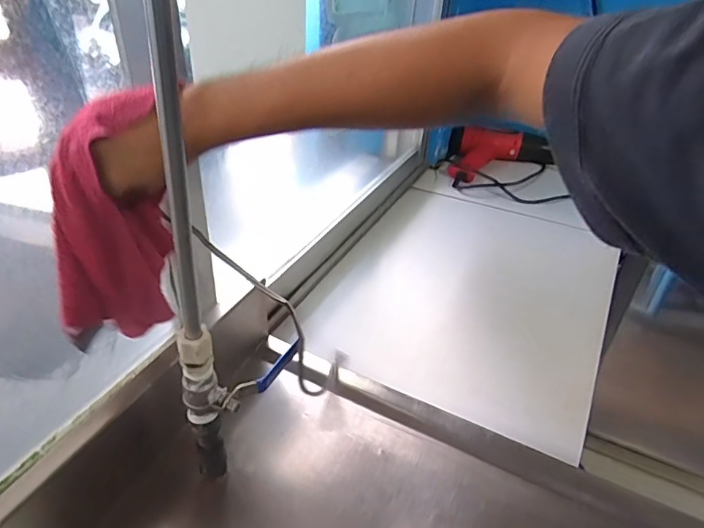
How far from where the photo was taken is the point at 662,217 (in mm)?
275

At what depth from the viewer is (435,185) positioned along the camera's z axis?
3.675 feet

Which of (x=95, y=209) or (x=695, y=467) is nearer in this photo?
(x=95, y=209)

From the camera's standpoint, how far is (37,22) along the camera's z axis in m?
0.351

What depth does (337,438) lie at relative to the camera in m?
0.545

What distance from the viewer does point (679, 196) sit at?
0.261 meters

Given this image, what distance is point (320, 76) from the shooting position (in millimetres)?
347

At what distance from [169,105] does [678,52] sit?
24.9cm

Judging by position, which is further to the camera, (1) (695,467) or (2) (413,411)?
(1) (695,467)

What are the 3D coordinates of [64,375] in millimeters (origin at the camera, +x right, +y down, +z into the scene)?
(-291, 113, 472)

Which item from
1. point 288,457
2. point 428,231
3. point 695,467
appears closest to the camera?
point 288,457

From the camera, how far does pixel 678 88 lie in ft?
0.808

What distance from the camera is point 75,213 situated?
0.386 metres

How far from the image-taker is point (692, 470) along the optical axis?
1.468 m

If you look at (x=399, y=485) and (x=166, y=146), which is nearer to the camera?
(x=166, y=146)

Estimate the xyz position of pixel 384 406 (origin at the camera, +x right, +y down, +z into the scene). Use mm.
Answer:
(35, 166, 584)

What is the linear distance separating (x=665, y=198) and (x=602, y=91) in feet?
0.203

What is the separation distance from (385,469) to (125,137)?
403mm

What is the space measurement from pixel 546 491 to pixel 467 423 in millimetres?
96

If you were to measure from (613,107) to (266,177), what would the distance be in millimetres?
1073

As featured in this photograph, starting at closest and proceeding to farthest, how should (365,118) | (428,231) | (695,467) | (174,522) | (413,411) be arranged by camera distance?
(365,118) → (174,522) → (413,411) → (428,231) → (695,467)

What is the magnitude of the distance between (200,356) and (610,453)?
150.1 cm

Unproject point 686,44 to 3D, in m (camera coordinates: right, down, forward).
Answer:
(0.150, -0.099, 0.248)
